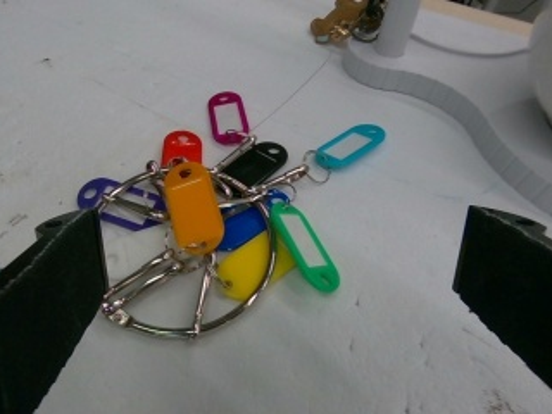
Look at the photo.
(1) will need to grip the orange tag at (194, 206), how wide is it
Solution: About 0.023 meters
